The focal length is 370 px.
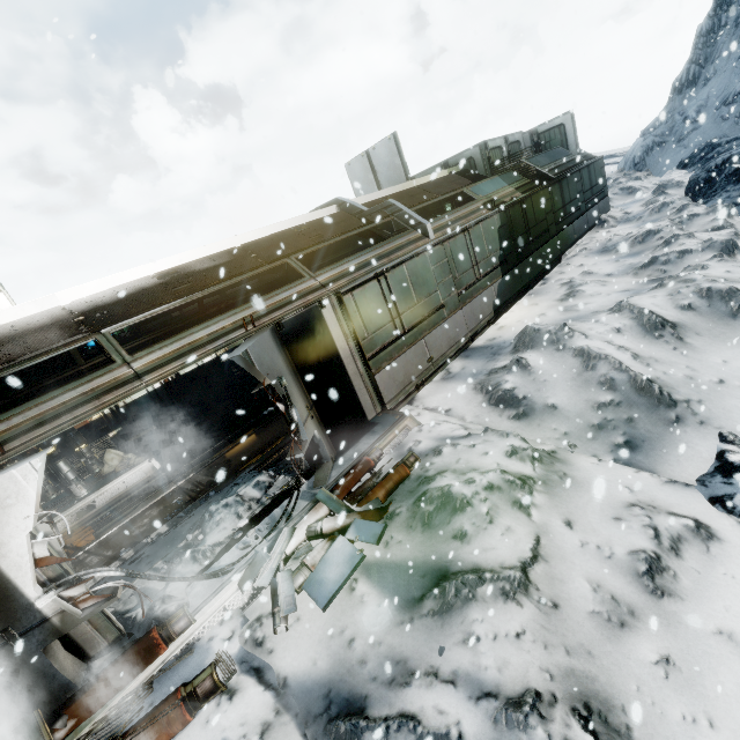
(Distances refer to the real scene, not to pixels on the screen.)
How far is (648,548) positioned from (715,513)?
1.25 meters

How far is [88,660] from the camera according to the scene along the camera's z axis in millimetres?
4613

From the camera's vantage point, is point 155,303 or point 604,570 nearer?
point 604,570

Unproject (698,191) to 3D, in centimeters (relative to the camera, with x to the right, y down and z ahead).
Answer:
(1478, -803, 1662)

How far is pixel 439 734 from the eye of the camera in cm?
297

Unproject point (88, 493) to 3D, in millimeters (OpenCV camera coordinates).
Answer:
(-7592, 3320, 9977)

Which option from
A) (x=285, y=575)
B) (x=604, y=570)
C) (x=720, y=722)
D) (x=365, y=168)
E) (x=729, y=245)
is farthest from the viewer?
(x=365, y=168)

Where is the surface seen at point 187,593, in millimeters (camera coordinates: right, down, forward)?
(-2530, 3108, 5141)

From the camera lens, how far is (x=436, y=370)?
9.09 m

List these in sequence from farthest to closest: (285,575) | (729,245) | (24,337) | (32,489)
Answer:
(729,245), (24,337), (285,575), (32,489)

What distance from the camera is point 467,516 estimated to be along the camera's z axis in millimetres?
4668

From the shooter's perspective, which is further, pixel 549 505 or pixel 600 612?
pixel 549 505

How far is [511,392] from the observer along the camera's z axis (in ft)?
23.8

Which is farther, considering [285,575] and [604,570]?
[285,575]

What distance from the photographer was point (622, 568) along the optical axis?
4.02 metres

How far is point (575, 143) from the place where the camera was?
16266 millimetres

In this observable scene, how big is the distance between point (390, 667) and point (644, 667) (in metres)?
2.33

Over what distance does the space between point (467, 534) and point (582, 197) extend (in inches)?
655

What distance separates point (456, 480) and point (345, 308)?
3.84m

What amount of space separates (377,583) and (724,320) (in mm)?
8499

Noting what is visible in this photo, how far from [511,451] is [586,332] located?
4171mm

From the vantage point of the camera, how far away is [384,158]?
17219mm

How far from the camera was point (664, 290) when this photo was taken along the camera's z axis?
347 inches
